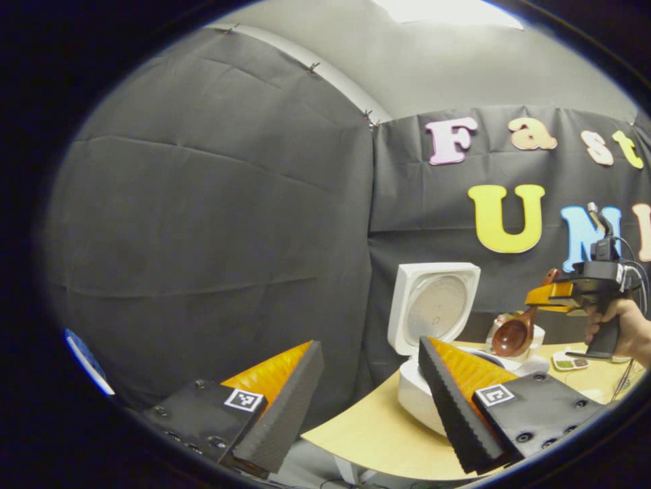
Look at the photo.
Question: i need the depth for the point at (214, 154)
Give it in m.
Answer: 0.510 m.

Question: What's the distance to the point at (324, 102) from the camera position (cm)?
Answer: 88.4 cm.

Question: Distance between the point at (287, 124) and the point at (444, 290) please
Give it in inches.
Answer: 32.6 in.

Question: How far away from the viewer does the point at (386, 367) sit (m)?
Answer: 0.956 m.

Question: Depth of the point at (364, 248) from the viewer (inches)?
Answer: 43.8 in.

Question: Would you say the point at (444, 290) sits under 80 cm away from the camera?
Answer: Yep.

